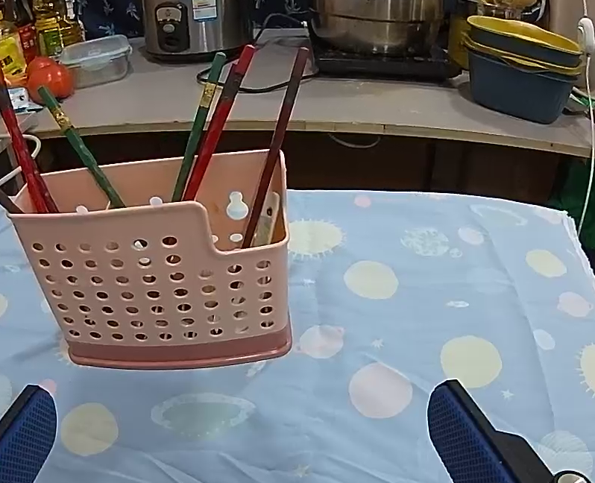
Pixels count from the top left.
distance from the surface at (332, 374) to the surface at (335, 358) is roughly 1.6 cm
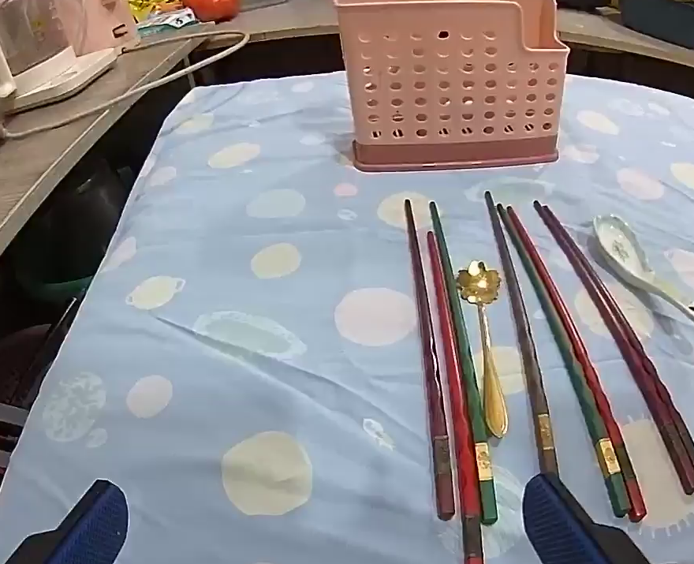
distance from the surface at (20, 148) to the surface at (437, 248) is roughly 44.3 cm
